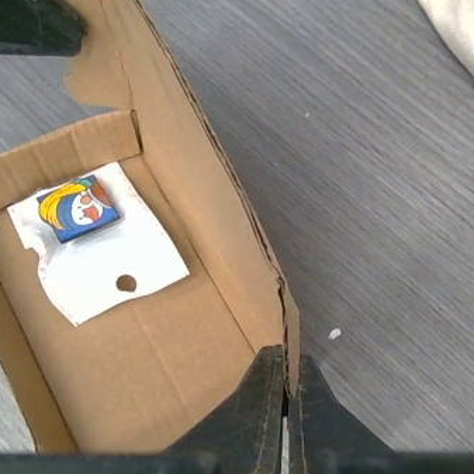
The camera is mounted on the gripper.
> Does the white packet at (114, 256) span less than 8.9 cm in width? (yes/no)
Yes.
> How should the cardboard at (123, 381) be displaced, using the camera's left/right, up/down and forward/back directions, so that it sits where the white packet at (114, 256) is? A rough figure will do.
Left by 0 cm, up by 5 cm, forward by 0 cm.
